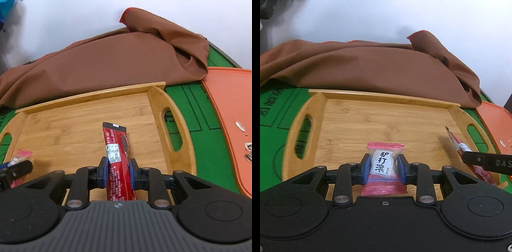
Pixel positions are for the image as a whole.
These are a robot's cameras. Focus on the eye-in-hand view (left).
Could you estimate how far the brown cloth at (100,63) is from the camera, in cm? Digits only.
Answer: 34.3
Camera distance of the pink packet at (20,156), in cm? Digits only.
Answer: 16.7
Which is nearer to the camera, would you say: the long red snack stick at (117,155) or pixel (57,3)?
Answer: long red snack stick at (117,155)
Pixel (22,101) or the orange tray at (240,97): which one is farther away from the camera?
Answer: pixel (22,101)
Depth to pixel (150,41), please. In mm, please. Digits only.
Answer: 379
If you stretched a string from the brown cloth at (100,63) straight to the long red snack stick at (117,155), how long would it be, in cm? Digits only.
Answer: 27.7
